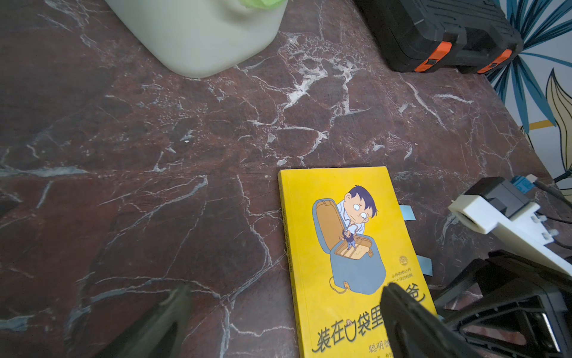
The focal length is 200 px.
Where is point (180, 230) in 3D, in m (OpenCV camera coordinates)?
(-0.096, 0.045, 0.184)

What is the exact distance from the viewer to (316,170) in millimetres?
233

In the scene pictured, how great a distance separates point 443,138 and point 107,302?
1.638 feet

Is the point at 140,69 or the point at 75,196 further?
the point at 140,69

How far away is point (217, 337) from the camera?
0.547ft

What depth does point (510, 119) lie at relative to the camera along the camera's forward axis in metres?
0.477

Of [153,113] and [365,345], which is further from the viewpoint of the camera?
[153,113]

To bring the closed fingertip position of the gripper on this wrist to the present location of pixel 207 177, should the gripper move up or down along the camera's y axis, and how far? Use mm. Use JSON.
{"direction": "up", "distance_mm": 52}

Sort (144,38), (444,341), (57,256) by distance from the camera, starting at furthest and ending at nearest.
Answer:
(144,38)
(57,256)
(444,341)

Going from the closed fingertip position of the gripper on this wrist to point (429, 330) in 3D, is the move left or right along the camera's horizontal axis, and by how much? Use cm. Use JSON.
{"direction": "right", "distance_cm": 4.8}

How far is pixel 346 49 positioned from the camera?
356 millimetres

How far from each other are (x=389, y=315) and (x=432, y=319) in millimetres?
22

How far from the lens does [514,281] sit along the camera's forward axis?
7.08 inches

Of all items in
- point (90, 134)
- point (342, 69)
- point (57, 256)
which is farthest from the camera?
point (342, 69)

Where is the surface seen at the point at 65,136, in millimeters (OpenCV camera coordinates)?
(-197, -35, 179)

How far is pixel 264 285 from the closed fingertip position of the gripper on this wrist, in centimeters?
10.8

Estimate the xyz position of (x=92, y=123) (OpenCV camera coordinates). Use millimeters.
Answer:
(-183, -48, 189)

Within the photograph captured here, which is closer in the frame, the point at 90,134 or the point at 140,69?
the point at 90,134

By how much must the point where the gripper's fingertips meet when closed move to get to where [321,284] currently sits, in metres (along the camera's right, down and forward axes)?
(0.035, 0.045, 0.099)

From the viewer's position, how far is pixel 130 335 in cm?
6.4

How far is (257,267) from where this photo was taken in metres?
0.195

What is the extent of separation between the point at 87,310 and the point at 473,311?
32.2 centimetres

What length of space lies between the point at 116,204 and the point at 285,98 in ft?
0.713

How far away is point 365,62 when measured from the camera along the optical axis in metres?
0.363

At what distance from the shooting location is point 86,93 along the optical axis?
196 millimetres

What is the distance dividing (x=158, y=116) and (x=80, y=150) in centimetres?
7.1

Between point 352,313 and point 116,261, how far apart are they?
8.36 inches
